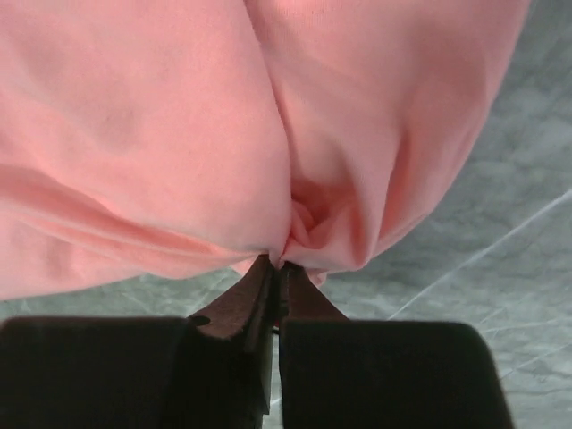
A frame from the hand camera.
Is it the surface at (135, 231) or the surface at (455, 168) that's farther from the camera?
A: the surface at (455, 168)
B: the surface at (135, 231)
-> B
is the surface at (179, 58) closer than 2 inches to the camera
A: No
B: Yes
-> A
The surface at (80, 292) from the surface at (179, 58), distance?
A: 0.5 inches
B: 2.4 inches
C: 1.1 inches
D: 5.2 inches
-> D
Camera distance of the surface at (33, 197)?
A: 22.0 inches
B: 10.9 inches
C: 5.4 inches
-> C
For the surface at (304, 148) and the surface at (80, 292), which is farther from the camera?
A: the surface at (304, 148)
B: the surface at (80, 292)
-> B
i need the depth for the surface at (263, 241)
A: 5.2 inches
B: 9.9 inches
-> A
